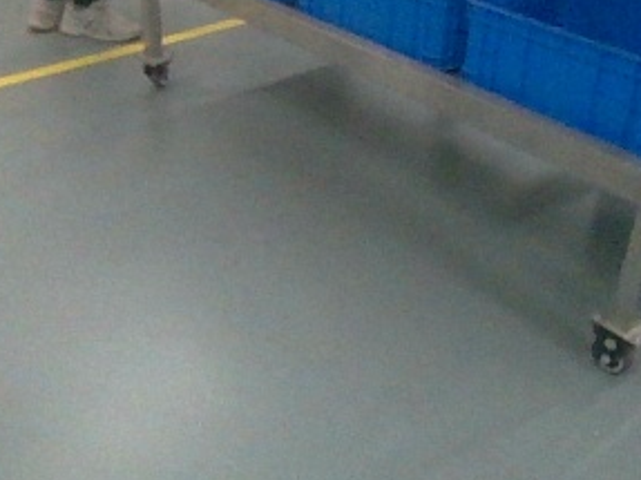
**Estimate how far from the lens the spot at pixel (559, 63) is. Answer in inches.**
59.4 inches

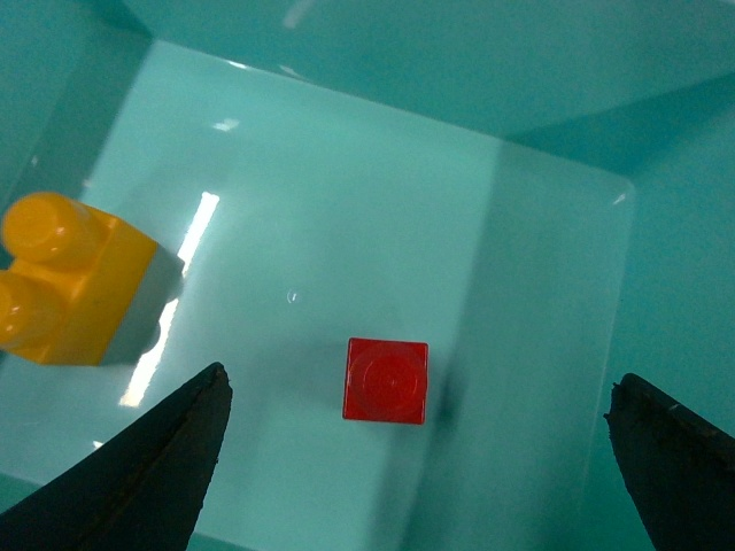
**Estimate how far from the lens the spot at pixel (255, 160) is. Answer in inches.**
9.3 inches

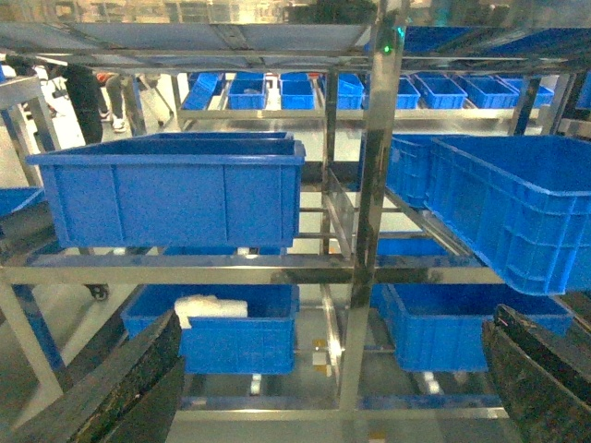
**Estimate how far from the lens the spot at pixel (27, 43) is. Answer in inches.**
24.5 inches

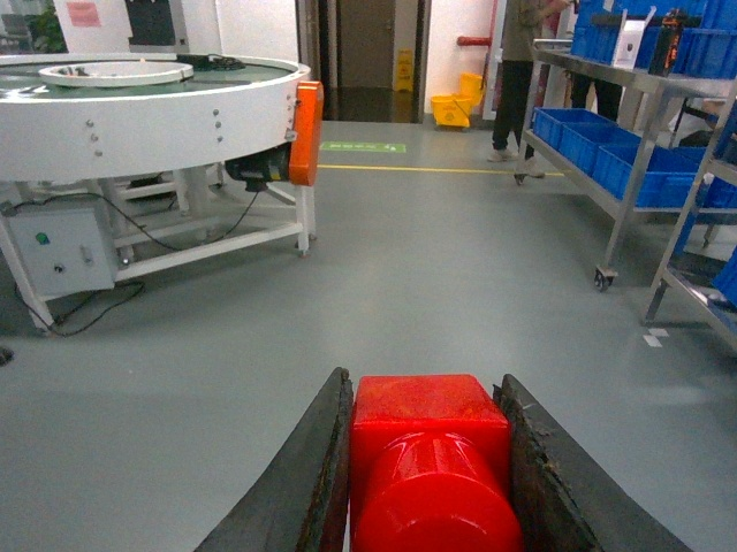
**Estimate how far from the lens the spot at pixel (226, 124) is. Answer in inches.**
64.2 inches

